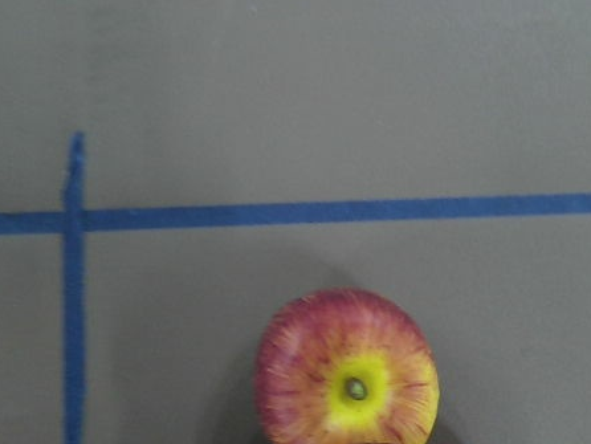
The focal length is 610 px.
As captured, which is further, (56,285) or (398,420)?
(56,285)

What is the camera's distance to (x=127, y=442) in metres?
0.273

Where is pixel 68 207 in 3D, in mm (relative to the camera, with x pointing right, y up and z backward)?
(-101, 7, -281)

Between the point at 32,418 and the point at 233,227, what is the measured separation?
0.388ft

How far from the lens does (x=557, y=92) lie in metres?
0.291

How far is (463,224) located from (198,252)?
0.123 metres

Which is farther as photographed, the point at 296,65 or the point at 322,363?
the point at 296,65

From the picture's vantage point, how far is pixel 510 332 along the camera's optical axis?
0.281 m

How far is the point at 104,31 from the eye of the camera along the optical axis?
11.35 inches

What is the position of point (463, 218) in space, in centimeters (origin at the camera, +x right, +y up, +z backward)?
(7.9, 0.2, -28.5)

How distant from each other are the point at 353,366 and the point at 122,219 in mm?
127

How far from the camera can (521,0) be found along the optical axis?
0.294 metres

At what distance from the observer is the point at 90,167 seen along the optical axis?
0.283 meters

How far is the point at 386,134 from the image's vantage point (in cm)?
28.7

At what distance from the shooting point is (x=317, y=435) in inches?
8.57

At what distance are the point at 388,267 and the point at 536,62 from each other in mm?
123

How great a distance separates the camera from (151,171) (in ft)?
0.930

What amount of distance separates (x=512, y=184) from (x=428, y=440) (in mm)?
124

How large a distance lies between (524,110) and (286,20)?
0.122 m

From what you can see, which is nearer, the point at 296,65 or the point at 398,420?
the point at 398,420

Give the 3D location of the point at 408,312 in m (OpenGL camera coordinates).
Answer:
(0.052, -0.041, -0.281)
